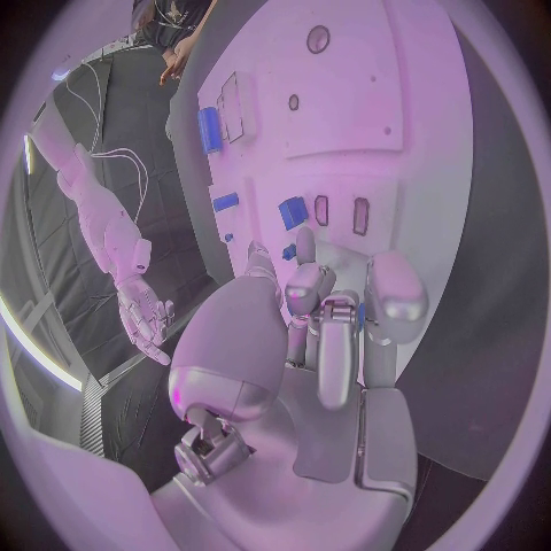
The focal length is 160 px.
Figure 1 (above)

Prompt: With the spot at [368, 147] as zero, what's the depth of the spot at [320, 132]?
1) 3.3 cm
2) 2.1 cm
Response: 2)

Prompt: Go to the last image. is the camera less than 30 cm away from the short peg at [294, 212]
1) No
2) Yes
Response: 2)

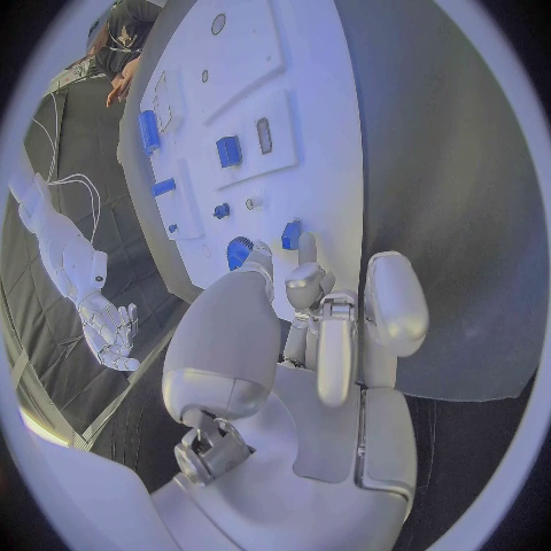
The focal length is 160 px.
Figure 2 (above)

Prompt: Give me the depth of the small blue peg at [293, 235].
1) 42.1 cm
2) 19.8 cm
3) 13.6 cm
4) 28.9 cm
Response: 3)

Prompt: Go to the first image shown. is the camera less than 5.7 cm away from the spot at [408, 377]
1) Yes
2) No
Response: 2)

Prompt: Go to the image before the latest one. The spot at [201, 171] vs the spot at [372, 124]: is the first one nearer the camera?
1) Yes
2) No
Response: 2)

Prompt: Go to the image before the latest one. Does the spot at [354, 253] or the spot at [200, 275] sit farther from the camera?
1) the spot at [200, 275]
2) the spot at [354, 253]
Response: 1)

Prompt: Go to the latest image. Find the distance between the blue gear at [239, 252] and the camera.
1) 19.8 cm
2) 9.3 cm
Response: 1)

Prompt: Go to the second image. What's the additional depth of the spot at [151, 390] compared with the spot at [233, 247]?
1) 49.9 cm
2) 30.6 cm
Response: 1)

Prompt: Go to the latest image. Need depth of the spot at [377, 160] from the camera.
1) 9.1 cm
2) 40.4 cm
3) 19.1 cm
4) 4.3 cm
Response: 1)

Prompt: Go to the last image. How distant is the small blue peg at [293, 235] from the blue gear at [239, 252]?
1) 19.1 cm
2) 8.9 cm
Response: 2)

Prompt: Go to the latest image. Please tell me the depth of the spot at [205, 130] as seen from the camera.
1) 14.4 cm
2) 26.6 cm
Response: 1)

